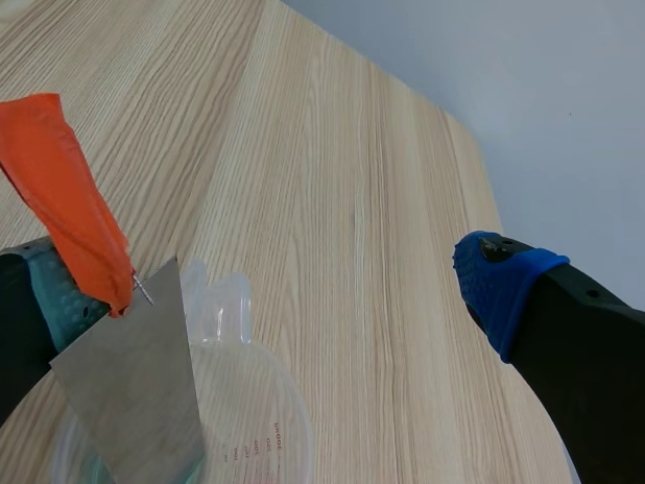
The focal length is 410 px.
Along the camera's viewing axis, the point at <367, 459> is 28.0 cm out.
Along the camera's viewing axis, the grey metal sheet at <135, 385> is 12.0 cm out.
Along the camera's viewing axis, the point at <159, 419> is 14.5 cm out.
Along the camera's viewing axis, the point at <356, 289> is 35.2 cm out.
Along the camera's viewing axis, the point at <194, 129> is 34.0 cm out.
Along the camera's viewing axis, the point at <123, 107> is 31.2 cm out.
